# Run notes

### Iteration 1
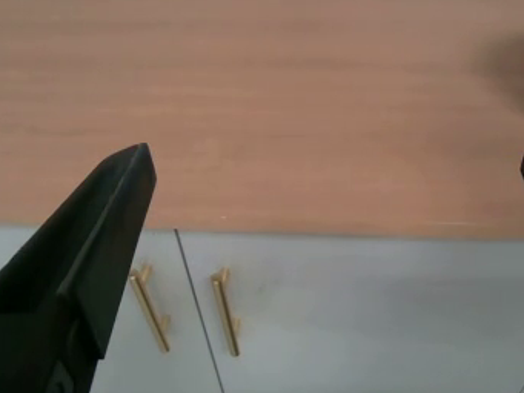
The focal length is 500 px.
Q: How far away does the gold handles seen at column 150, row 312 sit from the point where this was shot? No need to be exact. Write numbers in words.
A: Fifty-four centimetres
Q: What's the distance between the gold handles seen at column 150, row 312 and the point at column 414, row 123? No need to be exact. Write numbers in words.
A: Thirty-four centimetres

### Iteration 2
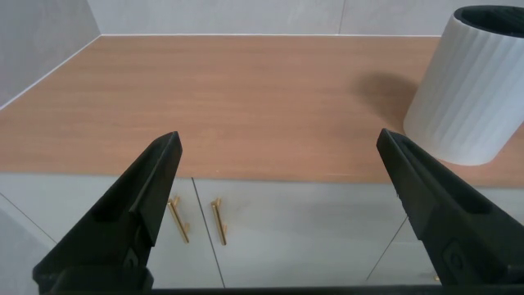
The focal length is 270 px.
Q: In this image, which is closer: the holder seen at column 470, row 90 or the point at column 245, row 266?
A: The holder seen at column 470, row 90
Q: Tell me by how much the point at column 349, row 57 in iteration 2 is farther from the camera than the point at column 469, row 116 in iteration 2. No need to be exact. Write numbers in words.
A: Thirty-eight centimetres
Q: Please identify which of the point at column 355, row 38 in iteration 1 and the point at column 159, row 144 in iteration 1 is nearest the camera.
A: The point at column 159, row 144 in iteration 1
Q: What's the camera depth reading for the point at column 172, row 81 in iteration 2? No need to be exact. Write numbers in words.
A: Sixty-six centimetres
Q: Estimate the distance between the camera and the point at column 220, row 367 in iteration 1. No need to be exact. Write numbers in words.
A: Sixty-nine centimetres
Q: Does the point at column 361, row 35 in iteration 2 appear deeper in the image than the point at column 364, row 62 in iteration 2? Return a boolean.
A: True
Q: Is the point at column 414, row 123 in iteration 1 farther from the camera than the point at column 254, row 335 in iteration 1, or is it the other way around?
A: The point at column 254, row 335 in iteration 1
